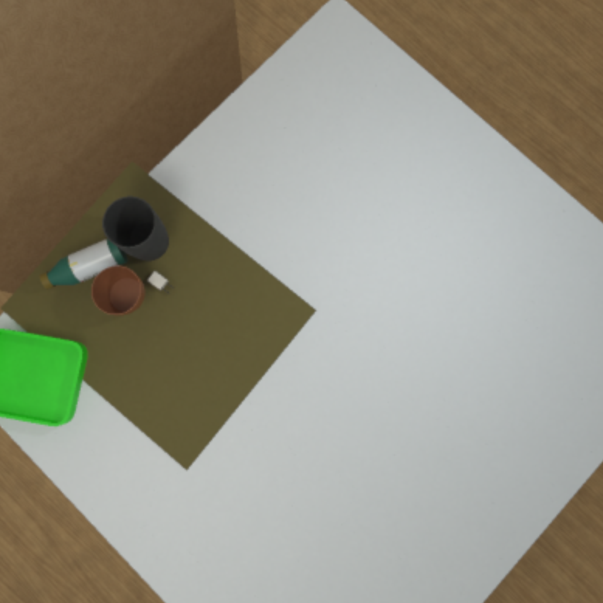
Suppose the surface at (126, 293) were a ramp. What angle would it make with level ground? 0°
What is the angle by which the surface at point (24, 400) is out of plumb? 90°
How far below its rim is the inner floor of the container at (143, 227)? 5.1in
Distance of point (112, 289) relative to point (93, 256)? 2.8in
